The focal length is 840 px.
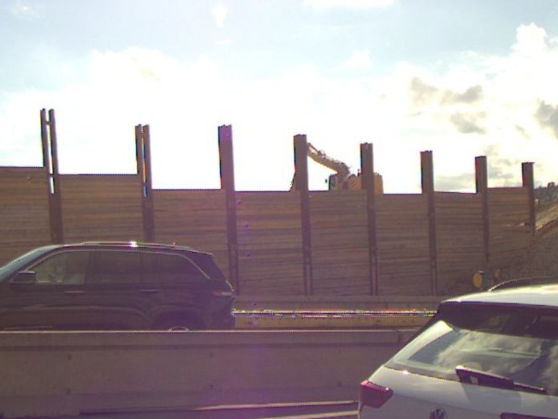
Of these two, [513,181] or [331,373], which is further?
[513,181]

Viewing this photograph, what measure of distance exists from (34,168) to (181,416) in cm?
1798

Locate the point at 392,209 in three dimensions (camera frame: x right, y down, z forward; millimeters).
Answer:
(4351, 15, 32746)

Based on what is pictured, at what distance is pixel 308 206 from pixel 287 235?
141 cm

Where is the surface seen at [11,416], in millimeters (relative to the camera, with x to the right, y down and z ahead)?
(-2541, 1876, 7808)

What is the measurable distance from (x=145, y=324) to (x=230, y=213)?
64.6 ft

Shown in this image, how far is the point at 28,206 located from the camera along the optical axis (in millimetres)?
24474

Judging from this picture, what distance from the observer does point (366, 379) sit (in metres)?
3.26

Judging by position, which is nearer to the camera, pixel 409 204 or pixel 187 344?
pixel 187 344

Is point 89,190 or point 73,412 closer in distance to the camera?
point 73,412

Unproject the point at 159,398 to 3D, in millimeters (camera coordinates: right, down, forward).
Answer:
(-1236, 1858, 8529)

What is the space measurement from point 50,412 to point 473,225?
29166mm

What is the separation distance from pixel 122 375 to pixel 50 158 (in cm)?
1759

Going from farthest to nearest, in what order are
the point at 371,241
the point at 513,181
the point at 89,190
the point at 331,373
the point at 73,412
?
the point at 513,181
the point at 371,241
the point at 89,190
the point at 73,412
the point at 331,373

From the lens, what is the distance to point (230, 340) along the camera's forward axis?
8905 millimetres

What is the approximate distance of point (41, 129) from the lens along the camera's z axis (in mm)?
25043

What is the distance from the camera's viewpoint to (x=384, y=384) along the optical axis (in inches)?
124

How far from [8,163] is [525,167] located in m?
22.9

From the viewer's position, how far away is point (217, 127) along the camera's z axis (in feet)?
93.9

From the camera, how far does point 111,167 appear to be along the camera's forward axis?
85.5ft

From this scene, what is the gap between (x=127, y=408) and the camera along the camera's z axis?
8.43 m

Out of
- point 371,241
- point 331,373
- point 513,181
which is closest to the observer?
point 331,373

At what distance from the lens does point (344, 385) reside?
3.30 meters
